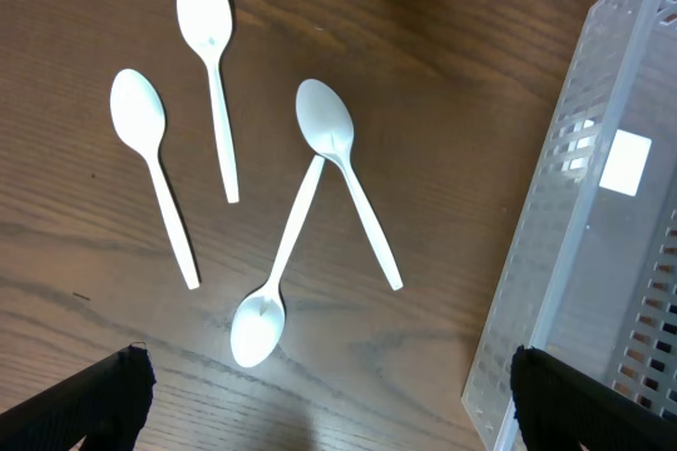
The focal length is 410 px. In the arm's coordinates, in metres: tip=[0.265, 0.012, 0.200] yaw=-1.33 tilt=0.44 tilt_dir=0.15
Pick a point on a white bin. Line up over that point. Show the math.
White bin: pixel (609, 293)
Spot straight below the gripper: (315, 265)
Gap right in the image: about 0.227 m
Gap up in the image: about -0.021 m
Image right, in the arm's axes = (cos(yaw), sin(yaw)) = (cos(-1.33), sin(-1.33)) = (0.238, -0.971)
Image up, in the arm's axes = (-sin(yaw), cos(yaw)) = (0.971, 0.238)
Move = gap right * image right + gap up * image up = 0.227 * (0.238, -0.971) + (-0.021) * (0.971, 0.238) = (0.034, -0.225) m
Target = tip + move = (0.265, 0.012) + (0.034, -0.225) = (0.299, -0.213) m
Length of the move = sqrt(0.034^2 + (-0.225)^2) = 0.228 m
Lined up before moving (within 0.02 m)? 0.228 >= 0.02, so no
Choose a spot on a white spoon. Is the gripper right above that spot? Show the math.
White spoon: pixel (137, 108)
Spot straight below the gripper: (315, 265)
Gap right in the image: about -0.130 m
Gap up in the image: about 0.114 m
Image right, in the arm's axes = (cos(yaw), sin(yaw)) = (cos(-1.33), sin(-1.33)) = (0.238, -0.971)
Image up, in the arm's axes = (-sin(yaw), cos(yaw)) = (0.971, 0.238)
Move = gap right * image right + gap up * image up = -0.130 * (0.238, -0.971) + 0.114 * (0.971, 0.238) = (0.080, 0.153) m
Target = tip + move = (0.265, 0.012) + (0.080, 0.153) = (0.345, 0.165) m
Length of the move = sqrt(0.080^2 + 0.153^2) = 0.173 m
Lined up (within 0.02 m)? 0.173 >= 0.02, so no
